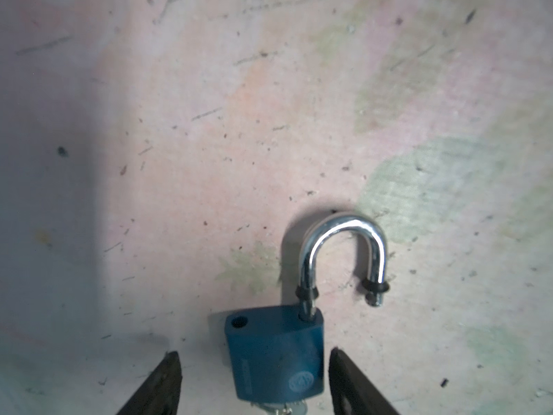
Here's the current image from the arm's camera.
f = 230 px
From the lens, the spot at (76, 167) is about 0.074 m away.
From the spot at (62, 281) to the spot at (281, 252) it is 0.090 m.
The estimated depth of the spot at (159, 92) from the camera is 0.071 m.
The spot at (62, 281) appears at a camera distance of 0.085 m.
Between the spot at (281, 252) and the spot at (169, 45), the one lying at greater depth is the spot at (281, 252).
